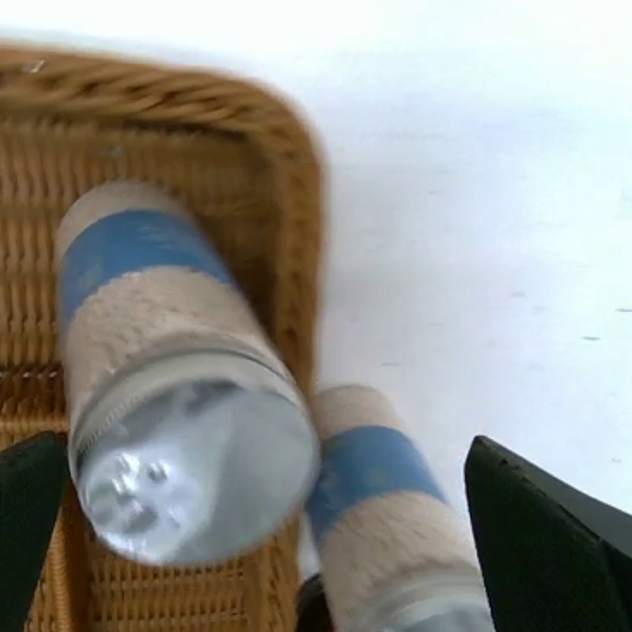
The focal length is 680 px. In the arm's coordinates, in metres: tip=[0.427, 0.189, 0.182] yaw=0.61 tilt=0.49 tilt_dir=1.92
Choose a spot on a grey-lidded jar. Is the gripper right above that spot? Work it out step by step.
Grey-lidded jar: at (193, 439)
Where the gripper would land: (257, 424)
Error right in the picture ≈ -0.015 m
Error up in the picture ≈ -0.003 m
Picture right, in the arm's axes = (cos(yaw), sin(yaw)) = (cos(0.61), sin(0.61)) = (0.820, 0.573)
Picture up, in the arm's axes = (-sin(yaw), cos(yaw)) = (-0.573, 0.820)
Move = error right × picture right + error up × picture up = -0.015 × (0.820, 0.573) + (-0.003) × (-0.573, 0.820) = (-0.011, -0.011) m
New position = tip + move = (0.427, 0.189) + (-0.011, -0.011) = (0.416, 0.178) m
Length of the move = √((-0.011)² + (-0.011)²) = 0.016 m
Lined up (within 0.02 m)? 0.016 < 0.02, so yes
